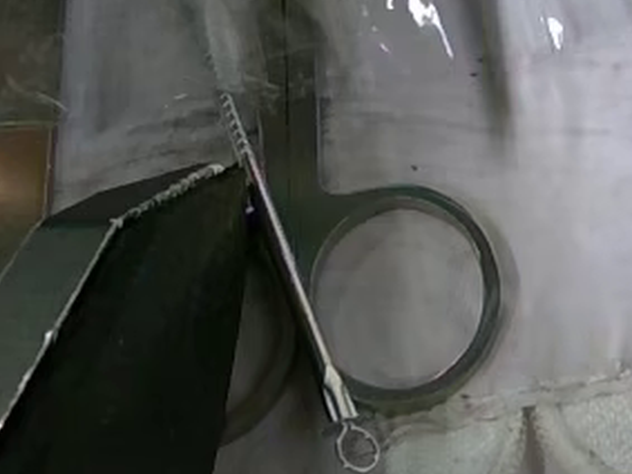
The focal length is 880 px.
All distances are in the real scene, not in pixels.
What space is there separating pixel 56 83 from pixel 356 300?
55mm

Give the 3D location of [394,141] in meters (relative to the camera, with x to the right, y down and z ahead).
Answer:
(0.010, -0.013, 0.114)

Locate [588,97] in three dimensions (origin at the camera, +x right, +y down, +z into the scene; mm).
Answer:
(36, -18, 112)

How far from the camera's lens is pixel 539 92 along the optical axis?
11.4 centimetres

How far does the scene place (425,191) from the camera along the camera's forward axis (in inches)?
4.31

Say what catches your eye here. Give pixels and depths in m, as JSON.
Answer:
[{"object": "thin probe", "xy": [282, 249], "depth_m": 0.106}]

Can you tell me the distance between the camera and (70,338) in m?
0.066

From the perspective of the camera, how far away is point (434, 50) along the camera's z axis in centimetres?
12.1

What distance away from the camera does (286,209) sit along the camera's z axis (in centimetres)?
11.1

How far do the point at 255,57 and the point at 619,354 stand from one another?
0.064m

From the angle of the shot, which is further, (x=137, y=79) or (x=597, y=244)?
(x=137, y=79)

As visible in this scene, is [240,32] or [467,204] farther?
[240,32]

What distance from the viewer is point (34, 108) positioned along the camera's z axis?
126 millimetres

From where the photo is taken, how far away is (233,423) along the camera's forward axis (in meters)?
0.098

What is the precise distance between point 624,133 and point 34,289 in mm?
74

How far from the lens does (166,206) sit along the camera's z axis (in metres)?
0.087

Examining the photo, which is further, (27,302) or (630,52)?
(630,52)
